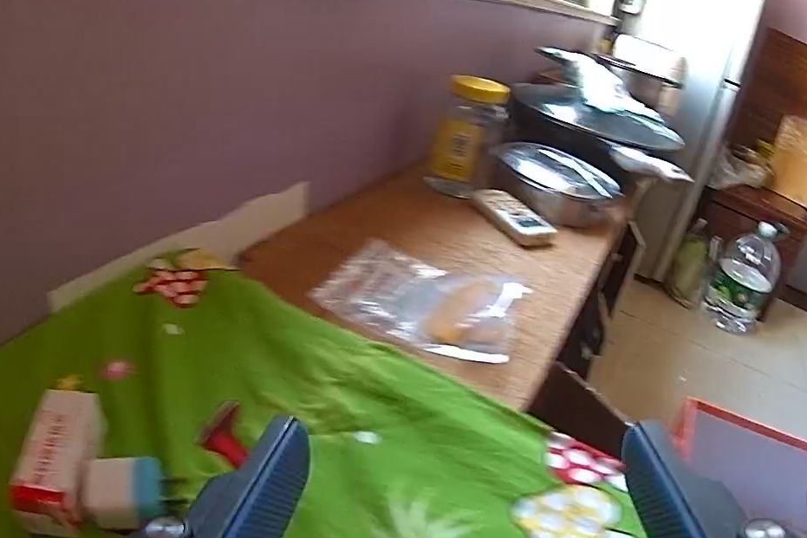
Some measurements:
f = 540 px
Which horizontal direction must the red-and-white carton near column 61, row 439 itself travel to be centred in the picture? Right
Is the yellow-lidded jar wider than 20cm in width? No
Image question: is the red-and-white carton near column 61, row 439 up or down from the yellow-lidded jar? Down
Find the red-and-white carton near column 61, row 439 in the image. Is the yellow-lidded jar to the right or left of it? Right
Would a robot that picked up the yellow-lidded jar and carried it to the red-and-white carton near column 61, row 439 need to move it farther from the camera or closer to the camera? Closer
